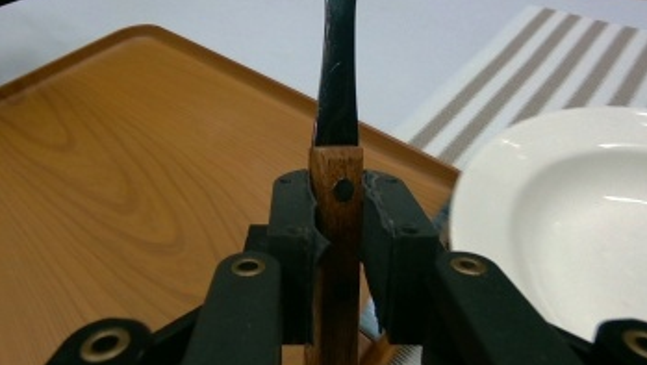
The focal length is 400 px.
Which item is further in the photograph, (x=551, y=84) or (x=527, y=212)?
(x=551, y=84)

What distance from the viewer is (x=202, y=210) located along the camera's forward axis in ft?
0.80

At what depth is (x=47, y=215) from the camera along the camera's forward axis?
0.25 metres

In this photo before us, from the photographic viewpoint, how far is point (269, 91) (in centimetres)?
32.0

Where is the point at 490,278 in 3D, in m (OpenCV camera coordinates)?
(0.026, 0.015, 0.065)

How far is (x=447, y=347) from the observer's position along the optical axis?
66mm

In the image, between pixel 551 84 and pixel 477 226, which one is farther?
pixel 551 84

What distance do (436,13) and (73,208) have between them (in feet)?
1.20

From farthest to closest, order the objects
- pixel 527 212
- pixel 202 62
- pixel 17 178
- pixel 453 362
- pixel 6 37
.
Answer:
pixel 6 37, pixel 202 62, pixel 17 178, pixel 527 212, pixel 453 362

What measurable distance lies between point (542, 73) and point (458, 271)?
0.32m

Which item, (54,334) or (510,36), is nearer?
(54,334)

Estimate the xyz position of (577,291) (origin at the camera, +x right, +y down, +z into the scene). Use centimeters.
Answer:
(12.2, 5.3, 20.0)

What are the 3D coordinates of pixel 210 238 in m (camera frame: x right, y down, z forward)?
(-0.066, 0.032, 0.232)

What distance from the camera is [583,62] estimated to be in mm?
339

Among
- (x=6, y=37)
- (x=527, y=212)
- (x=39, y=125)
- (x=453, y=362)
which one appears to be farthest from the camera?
(x=6, y=37)

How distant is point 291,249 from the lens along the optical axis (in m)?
0.07

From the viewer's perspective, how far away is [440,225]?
0.755 ft

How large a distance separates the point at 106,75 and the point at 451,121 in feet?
0.98

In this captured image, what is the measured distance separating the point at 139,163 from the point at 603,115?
0.30 meters

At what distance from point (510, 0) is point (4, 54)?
52.1 centimetres

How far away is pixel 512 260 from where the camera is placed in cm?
19.1

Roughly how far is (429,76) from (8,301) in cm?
32.5

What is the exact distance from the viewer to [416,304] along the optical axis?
73mm
